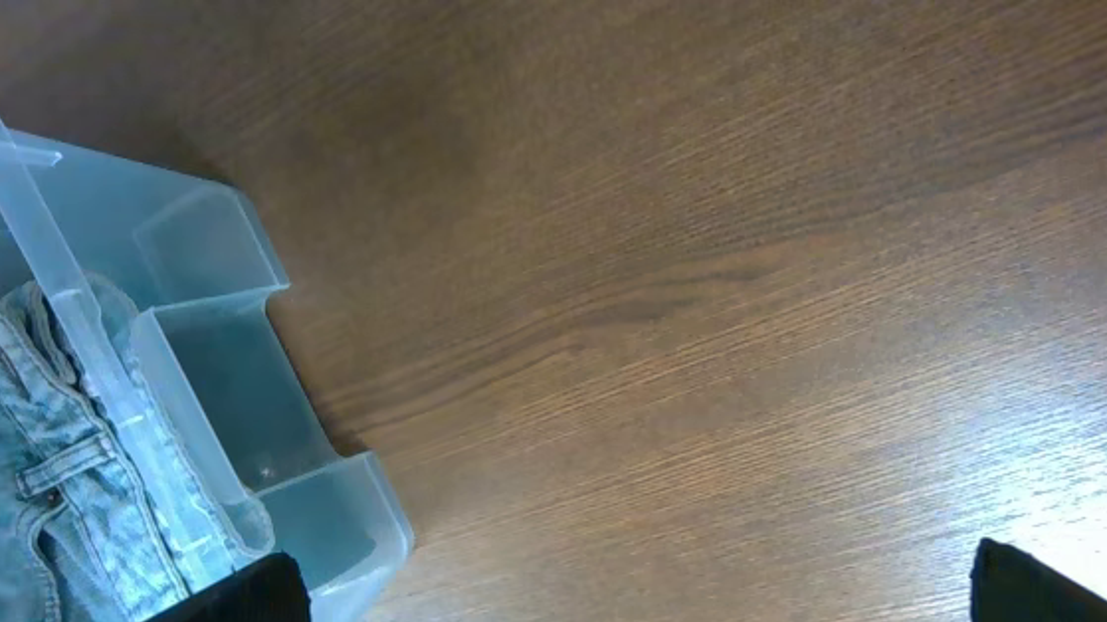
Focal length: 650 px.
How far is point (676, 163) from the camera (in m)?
0.311
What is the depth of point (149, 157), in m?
0.369
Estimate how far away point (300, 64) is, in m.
0.342
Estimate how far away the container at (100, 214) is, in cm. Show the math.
Physical size ≈ 25.8 cm
Edge pixels: (27, 135), (381, 587)
Size in the image = √((381 - 27)² + (587 - 135)²) = 574 px
Depth = focal length × physical size / size in the image = 650 × 25.8 / 574 = 29.2 cm
